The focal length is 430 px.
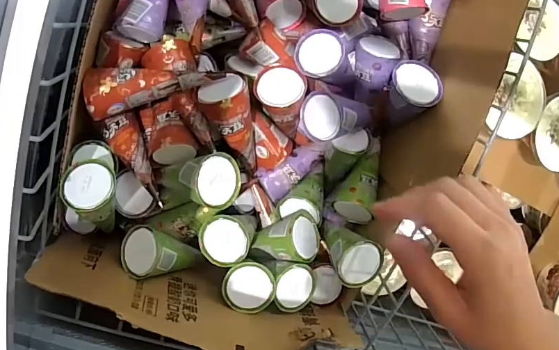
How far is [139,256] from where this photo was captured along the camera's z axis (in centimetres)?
44.8

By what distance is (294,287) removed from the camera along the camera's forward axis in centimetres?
49.9

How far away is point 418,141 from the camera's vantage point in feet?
1.598

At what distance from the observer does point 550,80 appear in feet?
1.616

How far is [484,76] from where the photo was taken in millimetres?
392

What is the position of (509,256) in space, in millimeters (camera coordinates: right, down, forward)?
(123, 37, 202)

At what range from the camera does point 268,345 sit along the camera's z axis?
430 mm

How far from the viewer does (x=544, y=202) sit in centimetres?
60.5

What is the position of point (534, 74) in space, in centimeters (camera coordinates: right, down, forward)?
(30.3, -13.5, 43.9)

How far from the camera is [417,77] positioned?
47.0 cm

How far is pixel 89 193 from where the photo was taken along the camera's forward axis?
400 millimetres

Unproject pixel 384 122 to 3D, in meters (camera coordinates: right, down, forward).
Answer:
(0.141, -0.074, 0.567)
